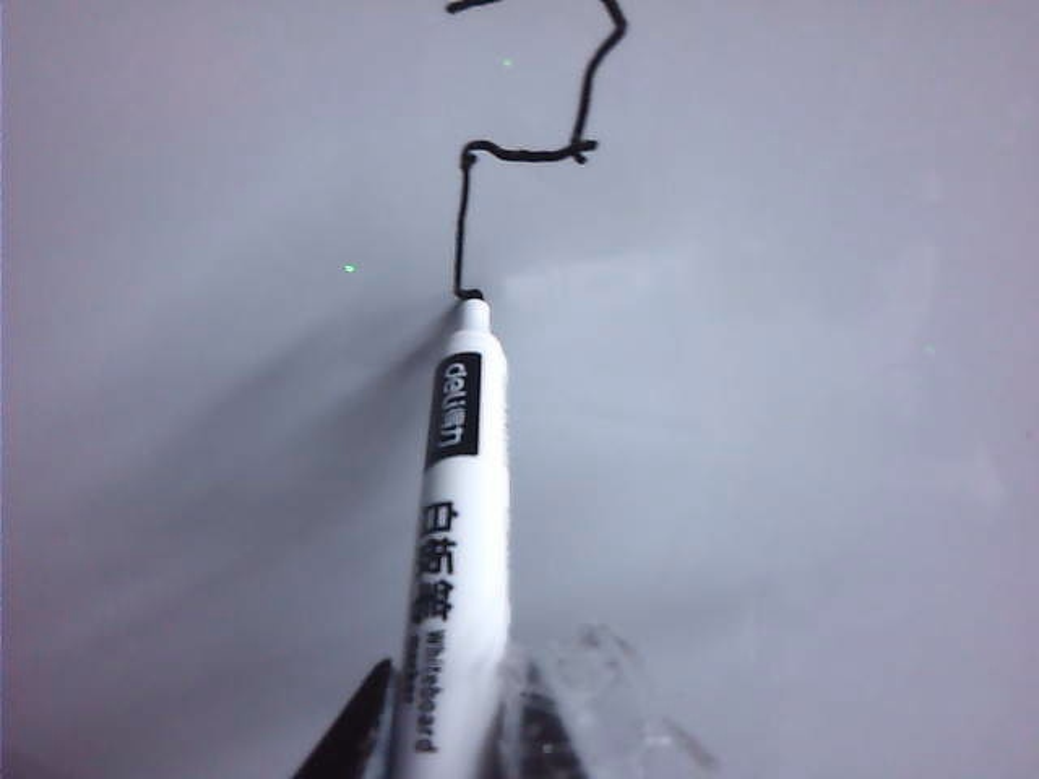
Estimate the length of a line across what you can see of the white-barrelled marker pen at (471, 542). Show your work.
Actual size ≈ 1.3 cm
Edges: (419, 536), (508, 547)
Apparent size = √((508 − 419)² + (547 − 536)²) = 90 px
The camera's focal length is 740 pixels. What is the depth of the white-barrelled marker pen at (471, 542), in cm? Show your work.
Distance = focal length × actual size / apparent size = 740 × 1.3 / 90 = 10.7 cm
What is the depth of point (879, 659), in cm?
17.9
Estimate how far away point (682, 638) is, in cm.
19.3
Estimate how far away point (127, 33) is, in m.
0.148
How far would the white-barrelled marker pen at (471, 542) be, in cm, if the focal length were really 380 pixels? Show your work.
Distance = focal length × actual size / apparent size = 380 × 1.3 / 90 = 5.5 cm
